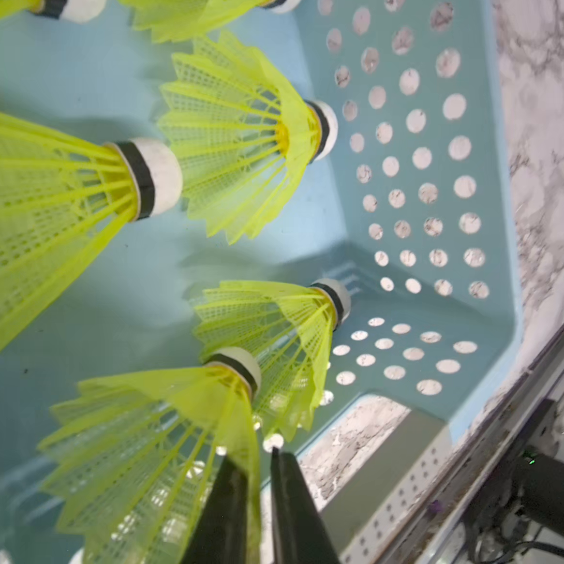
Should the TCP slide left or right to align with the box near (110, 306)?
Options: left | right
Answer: left
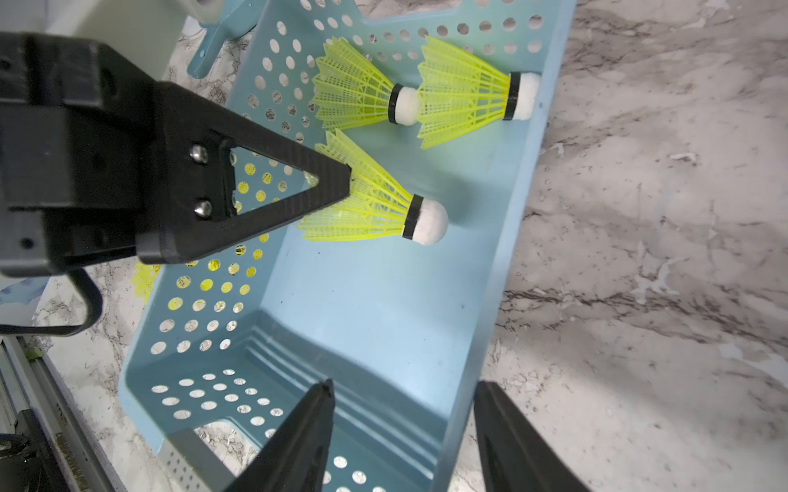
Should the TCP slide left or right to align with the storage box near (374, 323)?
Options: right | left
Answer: left
